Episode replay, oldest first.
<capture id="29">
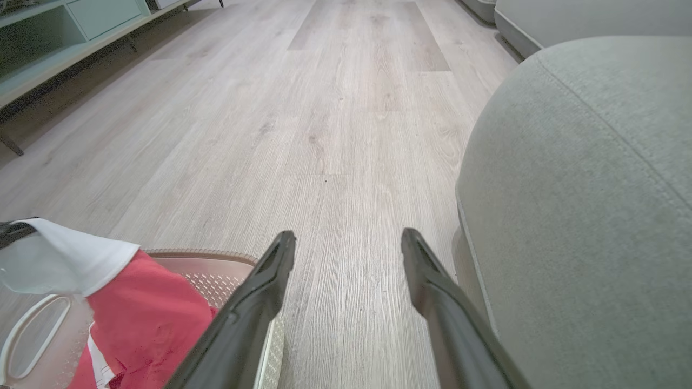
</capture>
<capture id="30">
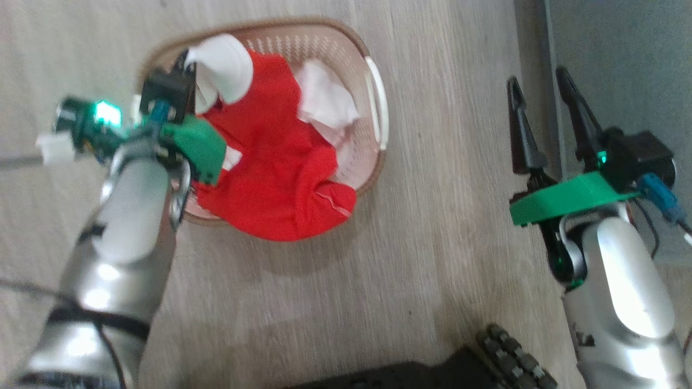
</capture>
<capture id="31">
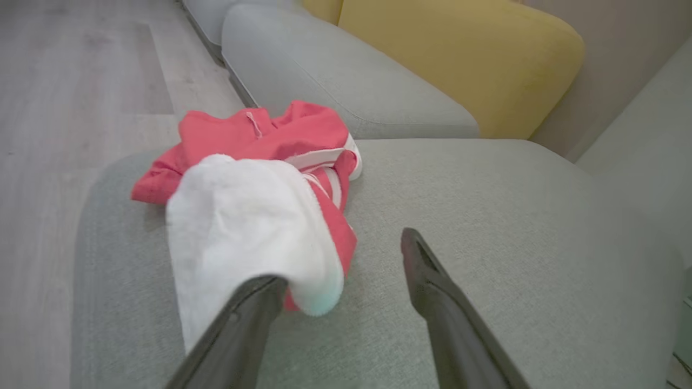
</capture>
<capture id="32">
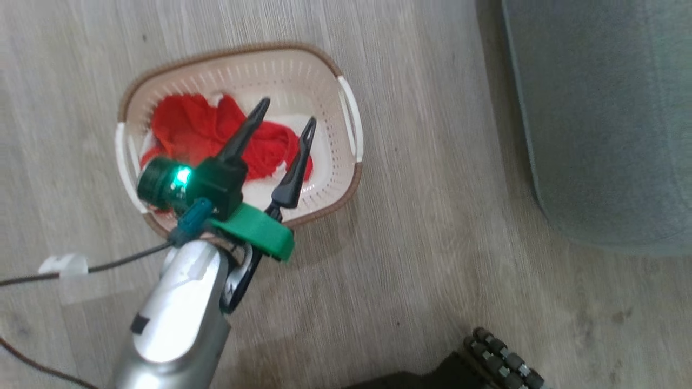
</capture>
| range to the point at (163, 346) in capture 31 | 6.4 in. |
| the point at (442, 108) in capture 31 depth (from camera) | 30.4 in. |
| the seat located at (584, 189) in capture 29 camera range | 7.9 in. |
